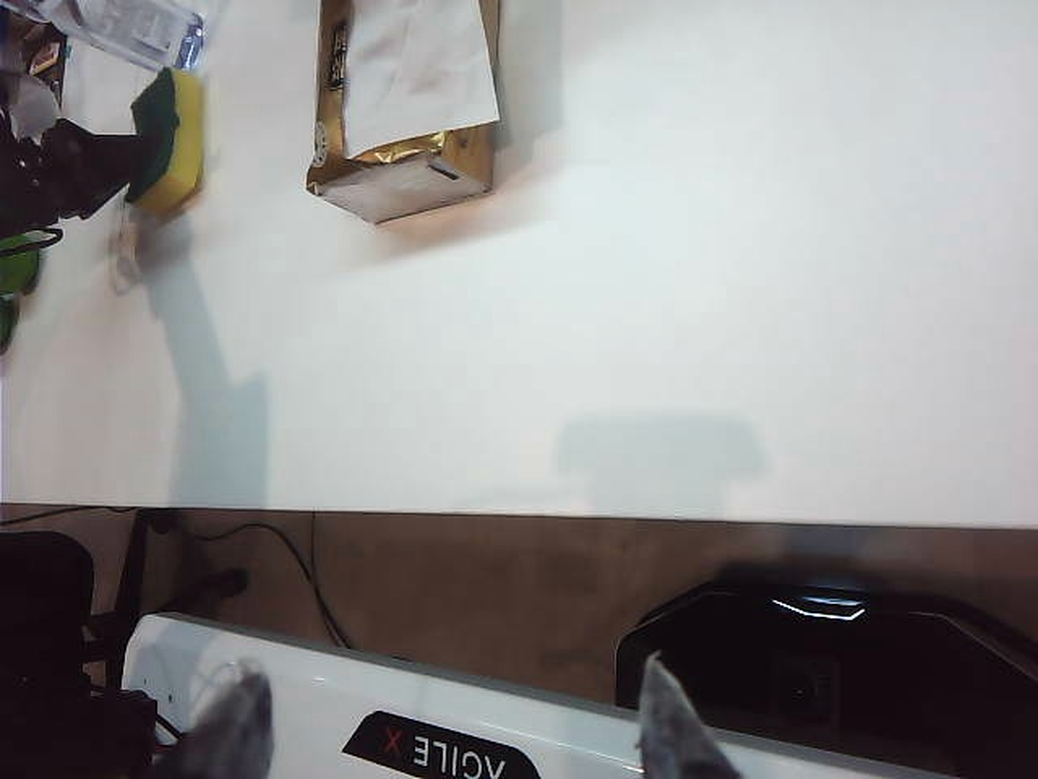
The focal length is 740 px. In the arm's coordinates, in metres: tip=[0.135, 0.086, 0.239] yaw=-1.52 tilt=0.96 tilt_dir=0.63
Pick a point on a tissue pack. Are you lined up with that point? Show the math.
Tissue pack: pixel (438, 169)
Where the gripper would land, going straight down: (886, 597)
Error right in the picture ~ -0.190 m
Error up in the picture ~ 0.206 m
Picture right, in the arm's axes = (cos(yaw), sin(yaw)) = (cos(-1.52), sin(-1.52)) = (0.051, -0.999)
Picture up, in the arm's axes = (-sin(yaw), cos(yaw)) = (0.999, 0.051)
Move = error right * picture right + error up * picture up = -0.190 * (0.051, -0.999) + 0.206 * (0.999, 0.051) = (0.196, 0.200) m
Goal = tip + move = (0.135, 0.086) + (0.196, 0.200) = (0.331, 0.286) m
Length of the move = sqrt(0.196**2 + 0.200**2) = 0.280 m
Lined up (within 0.02 m)? 0.280 >= 0.02, so no
